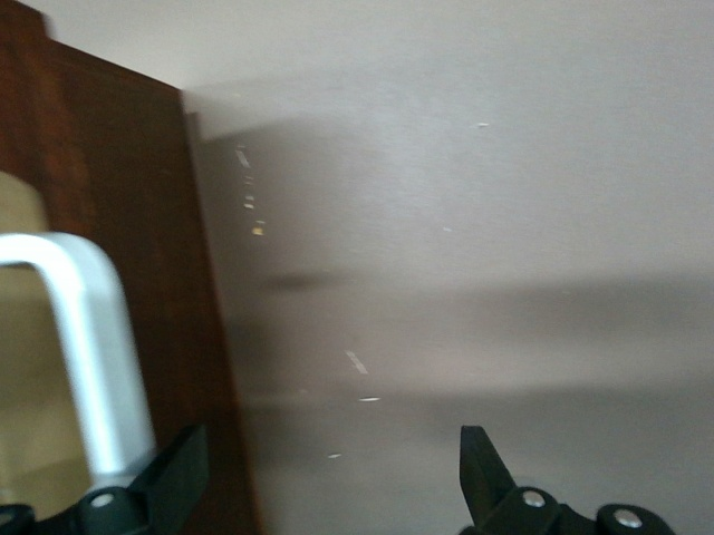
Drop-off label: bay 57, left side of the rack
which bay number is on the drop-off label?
bay 57
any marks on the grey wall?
Yes, it has several small pale chips or scuffs scattered across it.
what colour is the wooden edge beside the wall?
dark reddish brown
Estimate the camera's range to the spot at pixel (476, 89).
I'd estimate 8.7 inches.
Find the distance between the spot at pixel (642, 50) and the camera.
It's roughly 7.8 inches from the lens.
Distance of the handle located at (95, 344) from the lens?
The camera is 5.1 inches from the handle located at (95, 344).
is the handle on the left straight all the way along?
No, the handle has a rounded bend near its top.
